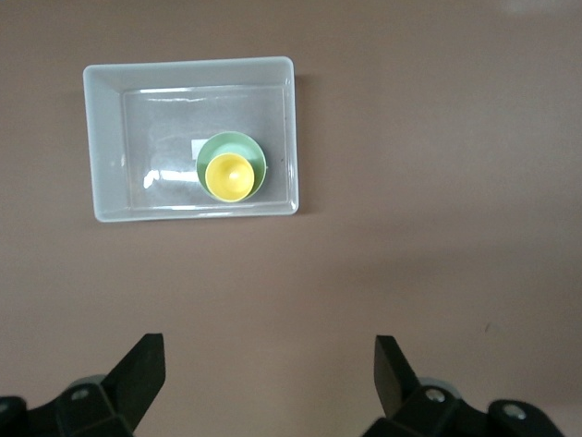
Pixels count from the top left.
So how far away from us is the point at <107, 27> in this picture? (Unit: cm) Return JSON.
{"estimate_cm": 63.5}
Range to the point at <141, 69>? (Unit: cm) Return JSON.
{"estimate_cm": 56.4}
Along the viewing direction, how far away is the point at <540, 319>? (Unit: cm) Return JSON.
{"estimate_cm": 68.1}
Give the depth of the point at <54, 83> relative to the camera. (Unit: cm) Return JSON.
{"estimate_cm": 64.1}
Please tell me the depth of the point at <372, 298> as seen from the camera. (Unit: cm) Return JSON.
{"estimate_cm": 67.5}
How far does the point at <264, 212> lie from the point of view of this shot? (Unit: cm) Return JSON.
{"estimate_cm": 62.2}
how far away is the point at <436, 56> from the camera in this shot
(Unit: cm) Return JSON.
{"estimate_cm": 64.5}
how far between the point at <141, 69> and the point at <540, 319>
(Unit: cm) Return JSON.
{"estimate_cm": 84.4}
